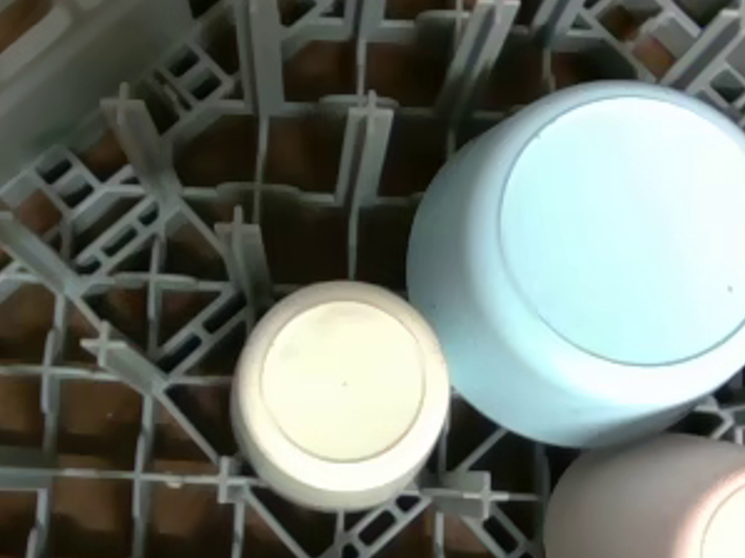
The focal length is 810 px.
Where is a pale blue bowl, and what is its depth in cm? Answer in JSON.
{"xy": [601, 240], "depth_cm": 23.2}
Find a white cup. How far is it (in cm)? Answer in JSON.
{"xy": [701, 526], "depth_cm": 22.0}
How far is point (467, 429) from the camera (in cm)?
31.1
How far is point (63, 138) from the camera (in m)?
0.326
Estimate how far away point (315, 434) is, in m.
0.218
